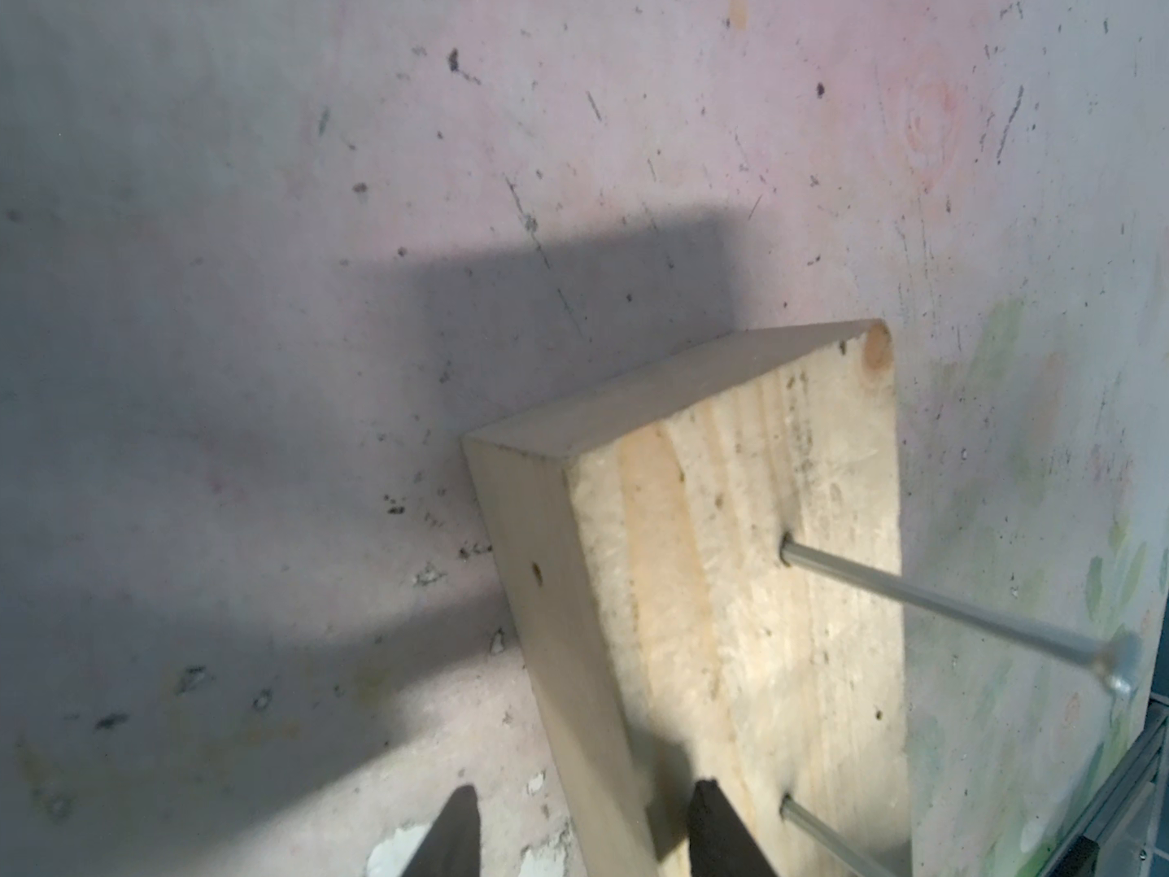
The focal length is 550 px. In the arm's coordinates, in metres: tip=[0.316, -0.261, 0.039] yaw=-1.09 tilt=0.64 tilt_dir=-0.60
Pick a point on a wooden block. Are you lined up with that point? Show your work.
Wooden block: at (710, 664)
Spot straight below the gripper: (509, 712)
Error right in the image ≈ 0.019 m
Error up in the image ≈ 0.022 m
Image right, in the arm's axes = (cos(yaw), sin(yaw)) = (cos(-1.09), sin(-1.09)) = (0.462, -0.887)
Image up, in the arm's axes = (-sin(yaw), cos(yaw)) = (0.887, 0.462)
Move = error right × image right + error up × image up = 0.019 × (0.462, -0.887) + 0.022 × (0.887, 0.462) = (0.028, -0.007) m
Goal = tip + move = (0.316, -0.261) + (0.028, -0.007) = (0.344, -0.268) m
Length of the move = √(0.028² + (-0.007)²) = 0.029 m
Lined up (within 0.02 m)? 0.029 ≥ 0.02, so no
